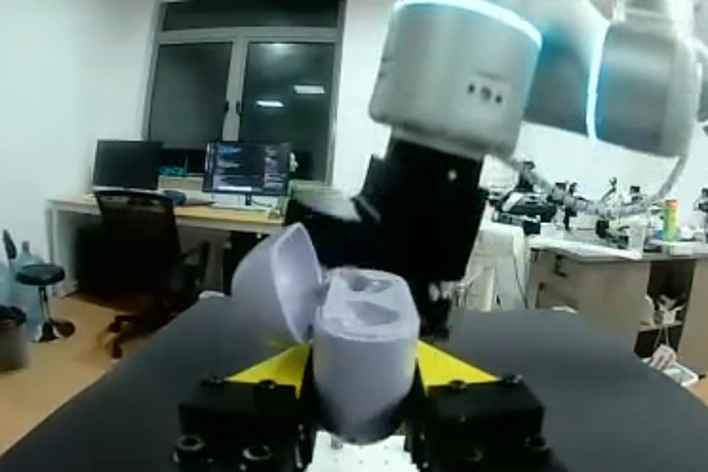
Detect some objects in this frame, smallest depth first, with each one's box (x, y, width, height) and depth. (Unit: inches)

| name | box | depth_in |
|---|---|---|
| plastic water bottle | [13, 240, 31, 99] | 61.1 |
| black stool | [15, 263, 59, 80] | 63.0 |
| black office chair | [95, 190, 112, 168] | 65.4 |
| wooden desk | [46, 194, 238, 101] | 88.0 |
| computer monitor | [93, 139, 69, 51] | 94.0 |
| computer monitor | [204, 141, 87, 55] | 95.6 |

